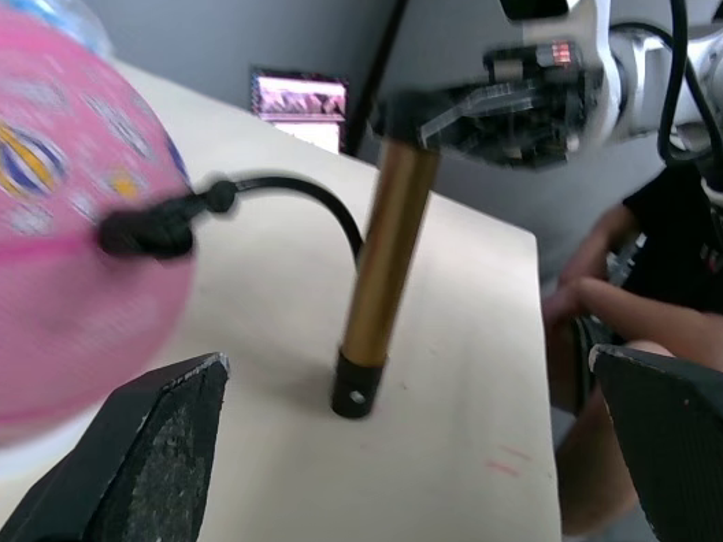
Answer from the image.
> Of the ball or the brass cylinder @ (407, 166), which would a left-moving sweep hit last?
the ball
> If the wrist turned the camera toward the ball, would it be turning left or right?
left
> For which would a laser rangefinder at the camera measure a longer light flight time: the brass cylinder @ (407, 166) or the ball?
the brass cylinder
